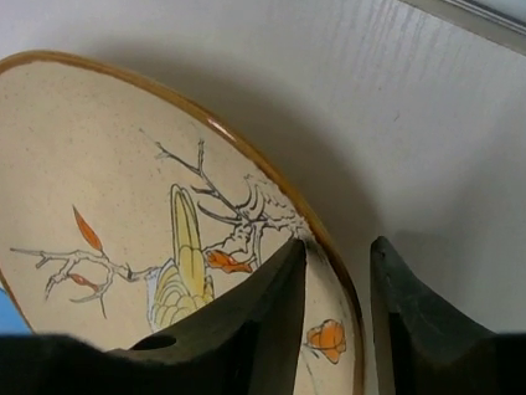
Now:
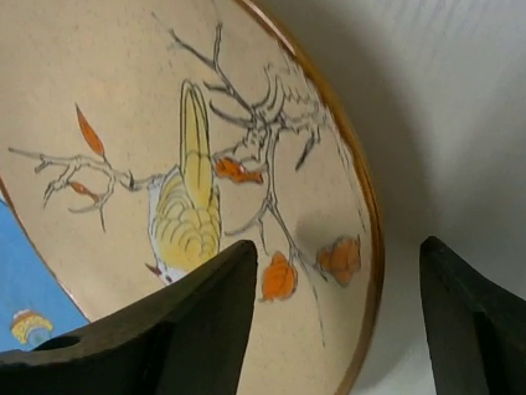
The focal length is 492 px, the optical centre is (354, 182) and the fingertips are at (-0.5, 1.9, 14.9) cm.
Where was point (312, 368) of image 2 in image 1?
out of view
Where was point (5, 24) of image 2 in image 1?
[4, 142]
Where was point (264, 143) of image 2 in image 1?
[250, 237]
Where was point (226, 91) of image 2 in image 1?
[212, 193]
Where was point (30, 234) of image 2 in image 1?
[32, 324]
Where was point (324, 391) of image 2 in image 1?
out of view
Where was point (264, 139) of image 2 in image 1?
[250, 234]
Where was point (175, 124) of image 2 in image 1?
[167, 222]
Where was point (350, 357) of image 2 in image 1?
out of view
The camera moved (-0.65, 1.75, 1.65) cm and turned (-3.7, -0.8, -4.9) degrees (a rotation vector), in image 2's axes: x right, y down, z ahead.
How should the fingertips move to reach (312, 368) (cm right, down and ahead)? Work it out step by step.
Match in image 1: out of view, so can't triangulate
Depth by eye ≈ 17.8 cm
Right of the camera = (x - centre x) × depth / focal length = (312 - 354) × 17.8 / 492 = -1.5 cm
Down from the camera = (y - centre y) × depth / focal length = (368 - 182) × 17.8 / 492 = 6.7 cm
Offset = (right, down, depth) - fingertips = (-1.5, 6.7, 17.8) - (-0.5, 1.9, 14.9) = (-1.0, 4.8, 2.9) cm
Between the fingers? no
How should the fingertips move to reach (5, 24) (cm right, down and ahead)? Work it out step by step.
Match in image 1: (4, 142)
Lens distortion: small
Corrected for the turn = (4, 142) rotated by (3.7, 0.8, 4.9) degrees = (17, 81)
Shift in y = 81 - 24 = 57 px
Pixels from centre = 81 - 182 = -101 px
Depth = (focal length × move down - pixels from centre × move ahead) / shift = (492 × 1.75 - (-101) × 1.65) / 57 = (861 - (-166.65)) / 57 = 1027.65 / 57 = 18.0 cm
Right of the camera ≈ -12.9 cm
Down from the camera ≈ -5.9 cm
Offset = (right, down, depth) - fingertips = (-12.9, -5.9, 18.0) - (-0.5, 1.9, 14.9) = (-12.4, -7.8, 3.1) cm
Between the fingers? no
